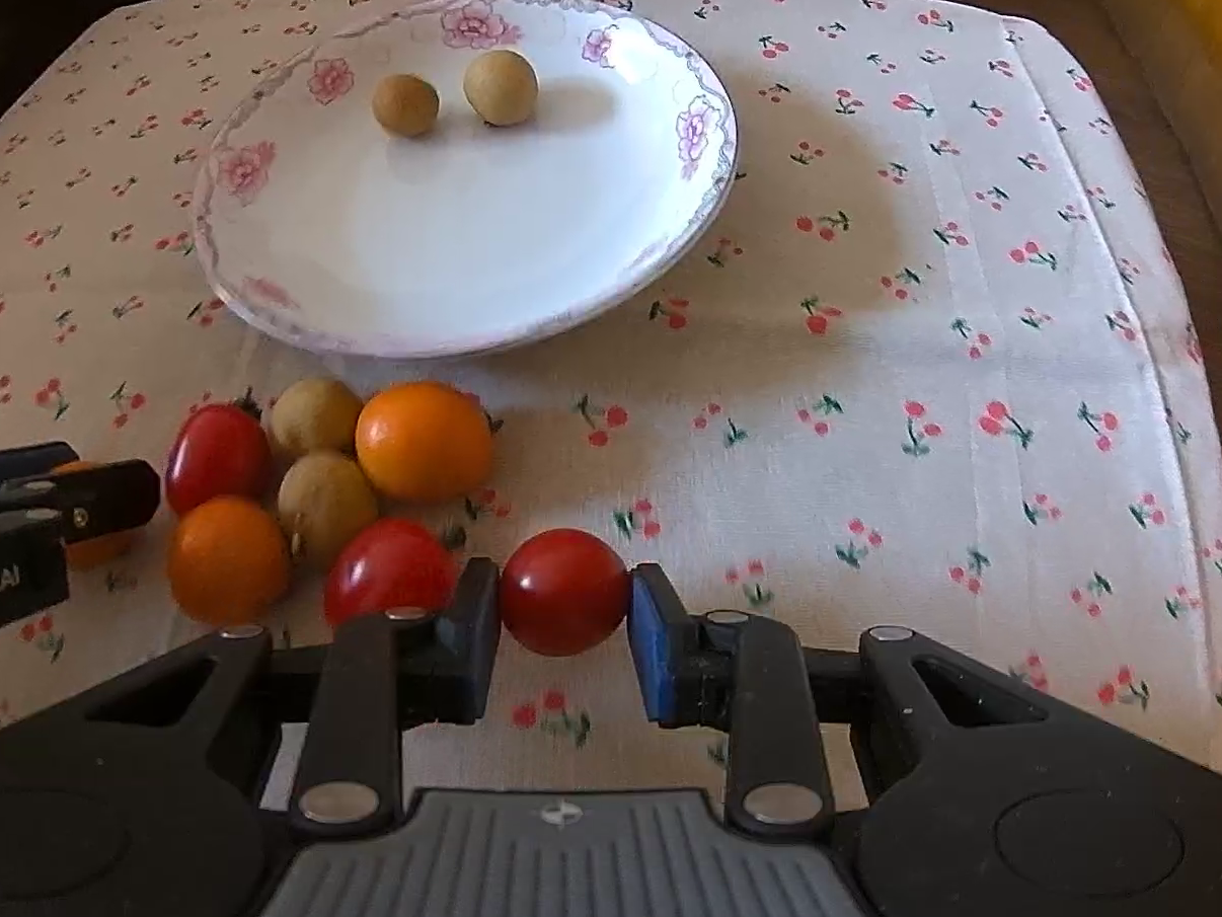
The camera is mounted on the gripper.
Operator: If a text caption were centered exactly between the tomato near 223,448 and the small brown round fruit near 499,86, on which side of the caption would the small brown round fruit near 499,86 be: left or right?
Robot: Right
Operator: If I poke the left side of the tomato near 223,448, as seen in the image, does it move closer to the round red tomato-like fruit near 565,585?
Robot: Yes
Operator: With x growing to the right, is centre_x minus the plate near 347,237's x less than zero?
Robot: No
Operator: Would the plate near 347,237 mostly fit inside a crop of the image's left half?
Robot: Yes
